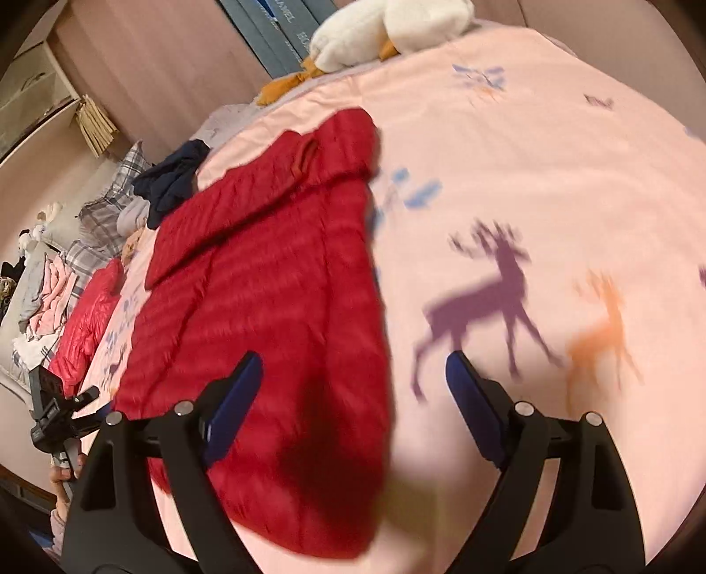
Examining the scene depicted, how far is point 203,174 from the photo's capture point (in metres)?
0.673

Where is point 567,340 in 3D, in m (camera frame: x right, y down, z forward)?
(0.116, 0.032, 0.112)

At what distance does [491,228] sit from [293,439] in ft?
0.617

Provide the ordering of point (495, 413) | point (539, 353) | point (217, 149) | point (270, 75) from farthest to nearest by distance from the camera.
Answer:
point (270, 75) > point (217, 149) > point (539, 353) > point (495, 413)

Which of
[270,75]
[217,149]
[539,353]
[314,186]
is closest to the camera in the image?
[539,353]

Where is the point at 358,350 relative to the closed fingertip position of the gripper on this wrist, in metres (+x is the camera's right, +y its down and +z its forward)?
(0.002, 0.005, 0.029)

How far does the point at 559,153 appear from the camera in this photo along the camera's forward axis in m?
0.183

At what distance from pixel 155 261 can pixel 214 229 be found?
7.86 inches

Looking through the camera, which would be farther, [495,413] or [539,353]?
[539,353]

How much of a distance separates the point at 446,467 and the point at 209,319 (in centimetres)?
22.8

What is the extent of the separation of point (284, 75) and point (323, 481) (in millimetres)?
1477

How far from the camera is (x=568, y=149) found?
0.587 ft

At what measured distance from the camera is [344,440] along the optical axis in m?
0.127

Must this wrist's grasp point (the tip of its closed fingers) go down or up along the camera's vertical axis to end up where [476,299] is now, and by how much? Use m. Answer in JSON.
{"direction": "up", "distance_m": 0.026}

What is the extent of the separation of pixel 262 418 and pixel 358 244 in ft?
0.469

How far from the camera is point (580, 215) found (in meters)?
0.145

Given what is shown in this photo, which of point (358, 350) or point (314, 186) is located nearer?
point (358, 350)

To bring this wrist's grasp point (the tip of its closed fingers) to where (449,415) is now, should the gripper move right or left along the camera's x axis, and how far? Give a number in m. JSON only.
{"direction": "right", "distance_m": 0.049}

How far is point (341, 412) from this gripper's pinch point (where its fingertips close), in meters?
0.037

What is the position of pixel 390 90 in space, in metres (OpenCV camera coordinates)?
(0.077, -0.403, 0.468)

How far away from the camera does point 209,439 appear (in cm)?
6.1

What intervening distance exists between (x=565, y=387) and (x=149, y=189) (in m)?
1.045

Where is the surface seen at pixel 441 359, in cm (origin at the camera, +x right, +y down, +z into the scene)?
(5.0, 4.4, 14.3)

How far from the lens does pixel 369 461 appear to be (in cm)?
11.9

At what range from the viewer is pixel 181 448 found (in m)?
0.050

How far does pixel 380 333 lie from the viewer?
166mm

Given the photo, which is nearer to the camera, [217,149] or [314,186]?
[314,186]
